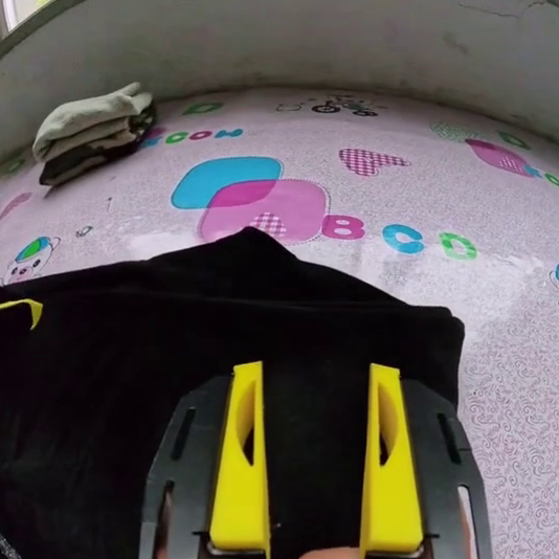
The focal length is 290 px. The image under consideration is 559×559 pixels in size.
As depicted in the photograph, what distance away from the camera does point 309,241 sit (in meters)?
0.286

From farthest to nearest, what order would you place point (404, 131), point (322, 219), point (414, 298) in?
point (404, 131) > point (322, 219) > point (414, 298)

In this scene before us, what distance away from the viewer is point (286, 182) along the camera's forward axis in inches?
14.37

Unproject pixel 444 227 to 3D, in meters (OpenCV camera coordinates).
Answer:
(0.178, -0.066, 0.297)

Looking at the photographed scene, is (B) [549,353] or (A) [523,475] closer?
(A) [523,475]

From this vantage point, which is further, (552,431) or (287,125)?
(287,125)

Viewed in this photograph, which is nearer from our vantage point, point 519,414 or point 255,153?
point 519,414

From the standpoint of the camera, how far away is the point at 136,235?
328mm

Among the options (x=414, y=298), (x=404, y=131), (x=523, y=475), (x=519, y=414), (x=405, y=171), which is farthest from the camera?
(x=404, y=131)

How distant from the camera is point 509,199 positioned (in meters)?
0.346

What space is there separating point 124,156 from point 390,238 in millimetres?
504

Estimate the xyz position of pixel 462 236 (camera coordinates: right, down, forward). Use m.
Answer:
(0.197, -0.058, 0.288)

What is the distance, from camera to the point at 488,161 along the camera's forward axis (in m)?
0.423

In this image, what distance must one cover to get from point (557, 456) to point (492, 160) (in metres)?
0.492

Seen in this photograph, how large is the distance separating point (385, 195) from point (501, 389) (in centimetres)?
25.2

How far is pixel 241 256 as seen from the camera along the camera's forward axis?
23.7 cm

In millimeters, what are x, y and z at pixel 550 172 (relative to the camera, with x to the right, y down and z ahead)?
(536, -272, 440)

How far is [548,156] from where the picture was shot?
50.5cm

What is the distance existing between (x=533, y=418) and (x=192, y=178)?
46.6 centimetres

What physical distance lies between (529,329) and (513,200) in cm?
24.5

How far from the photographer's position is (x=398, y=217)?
0.309 m

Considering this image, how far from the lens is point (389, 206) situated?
322mm

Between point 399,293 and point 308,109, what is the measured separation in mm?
497
